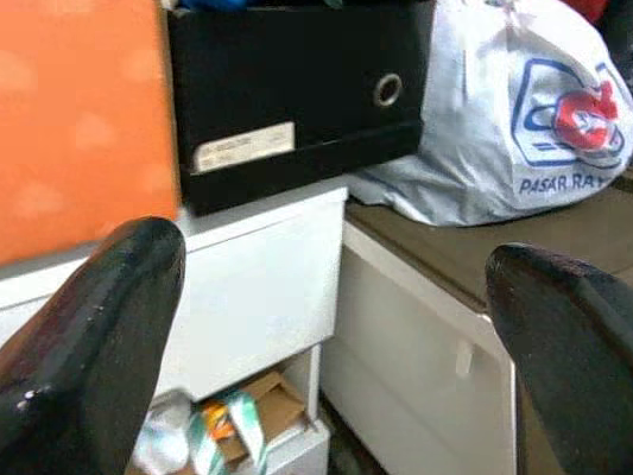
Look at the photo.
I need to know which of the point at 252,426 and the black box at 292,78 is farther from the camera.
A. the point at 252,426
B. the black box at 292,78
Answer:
A. the point at 252,426
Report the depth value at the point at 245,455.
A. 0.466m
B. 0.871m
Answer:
A. 0.466m
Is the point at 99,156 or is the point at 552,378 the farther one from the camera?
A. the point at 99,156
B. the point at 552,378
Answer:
A. the point at 99,156
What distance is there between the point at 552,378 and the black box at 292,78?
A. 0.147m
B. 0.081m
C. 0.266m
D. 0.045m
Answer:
C. 0.266m
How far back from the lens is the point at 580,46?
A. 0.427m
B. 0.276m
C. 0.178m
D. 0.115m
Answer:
A. 0.427m
